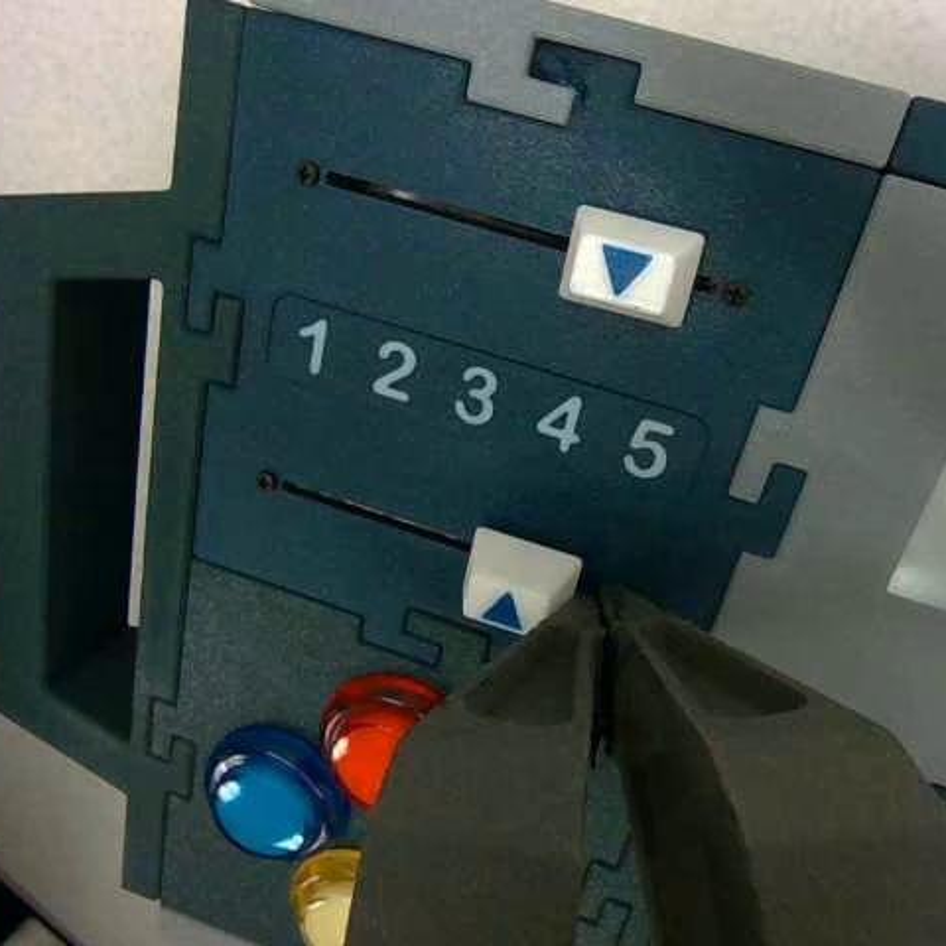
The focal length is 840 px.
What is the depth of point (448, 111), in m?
0.127
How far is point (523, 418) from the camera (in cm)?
14.1
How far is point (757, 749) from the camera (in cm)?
8.1
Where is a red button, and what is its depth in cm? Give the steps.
Location: (385, 700)
Edges: (336, 776), (401, 675)
Apparent size = sqrt((401 - 336)**2 + (776 - 675)**2) = 120 px
Physical size ~ 2.4 cm
Distance = focal length * physical size / apparent size = 840 * 2.4 / 120 = 16.8 cm
